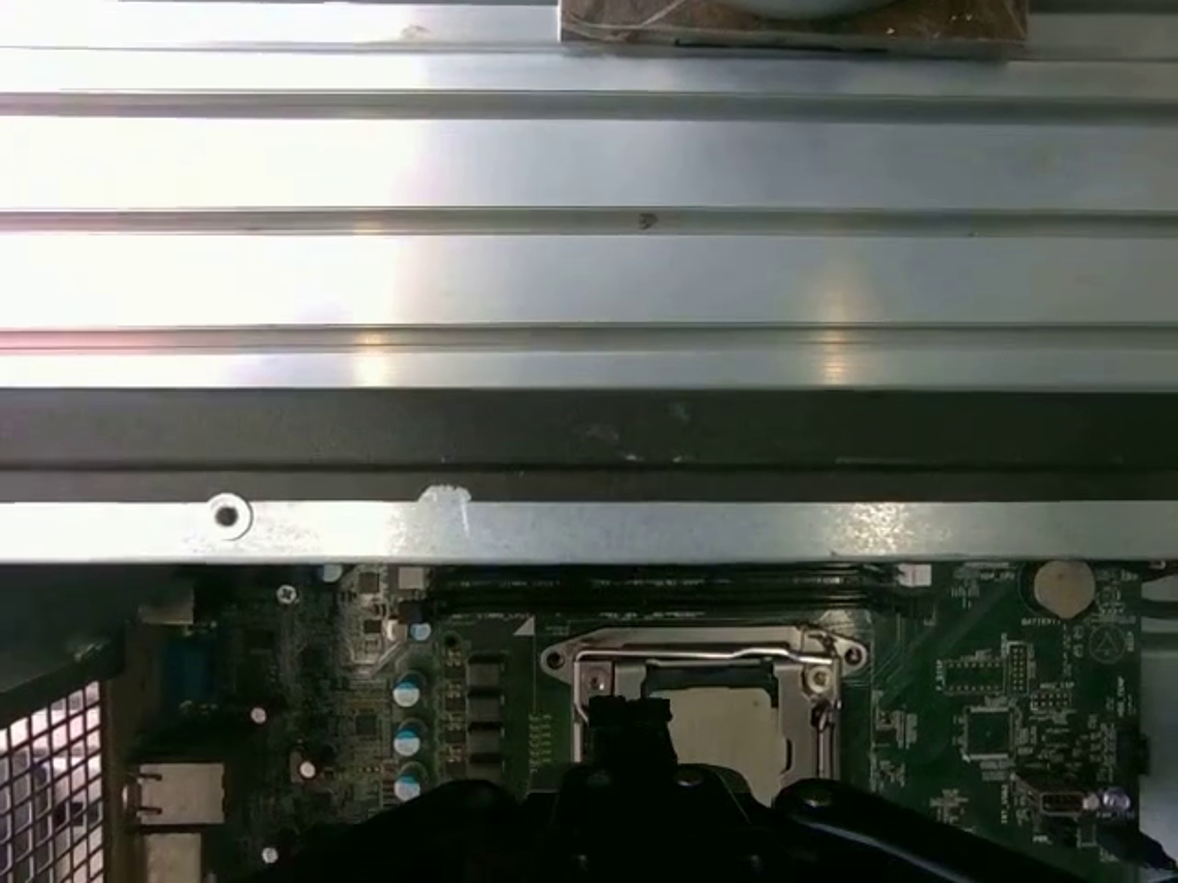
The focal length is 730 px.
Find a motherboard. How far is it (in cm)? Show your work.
Pixel: (963, 690)
Edge pixels: (170, 719), (1136, 721)
Size in the image = √((1136 − 170)² + (721 − 719)²) = 966 px
Physical size ≈ 30.5 cm
Distance from the camera = focal length × physical size / size in the image = 730 × 30.5 / 966 = 23.0 cm
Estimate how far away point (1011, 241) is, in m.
0.260
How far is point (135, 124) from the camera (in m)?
0.246
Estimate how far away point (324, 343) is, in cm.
25.3
